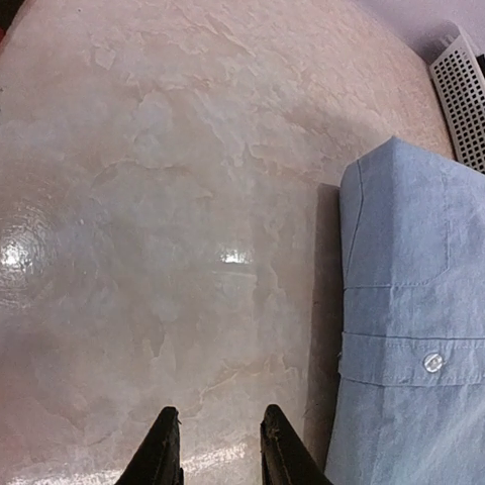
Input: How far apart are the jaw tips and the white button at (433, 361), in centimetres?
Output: 14.5 centimeters
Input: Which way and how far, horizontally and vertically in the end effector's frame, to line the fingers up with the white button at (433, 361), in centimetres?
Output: 12.3 centimeters to the right; 4.8 centimeters down
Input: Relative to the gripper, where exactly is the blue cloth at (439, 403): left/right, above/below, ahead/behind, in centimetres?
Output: 12.7 centimeters to the right; 6.7 centimeters down; 4.3 centimeters forward
